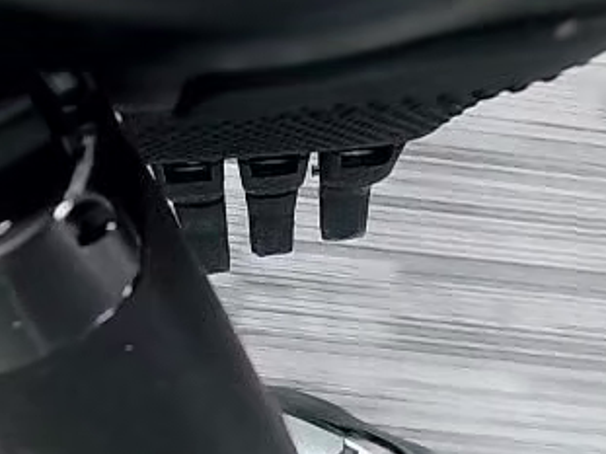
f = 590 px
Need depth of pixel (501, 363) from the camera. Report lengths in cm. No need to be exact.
Maybe 63 centimeters.

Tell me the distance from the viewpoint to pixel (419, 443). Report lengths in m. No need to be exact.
The depth is 0.60 meters.

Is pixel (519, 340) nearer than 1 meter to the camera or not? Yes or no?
yes

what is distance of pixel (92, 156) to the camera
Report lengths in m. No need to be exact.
The depth is 0.06 meters.

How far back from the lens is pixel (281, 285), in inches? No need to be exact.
That's 24 inches.

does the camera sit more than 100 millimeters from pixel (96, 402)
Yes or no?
no

